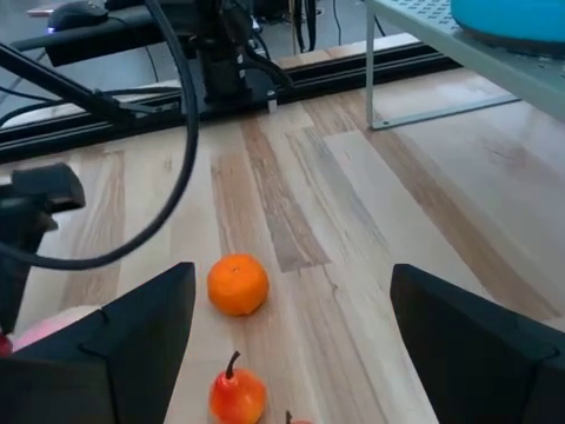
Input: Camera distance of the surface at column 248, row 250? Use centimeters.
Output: I'd say 31.8 centimeters.
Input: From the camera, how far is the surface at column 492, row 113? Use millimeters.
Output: About 445 millimeters from the camera.
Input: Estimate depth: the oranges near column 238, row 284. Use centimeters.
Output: It's 25.6 centimeters away.
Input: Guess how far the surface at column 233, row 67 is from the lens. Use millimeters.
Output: Looks like 484 millimeters.
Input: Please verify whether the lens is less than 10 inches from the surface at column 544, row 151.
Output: no
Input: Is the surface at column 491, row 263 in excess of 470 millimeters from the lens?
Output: no
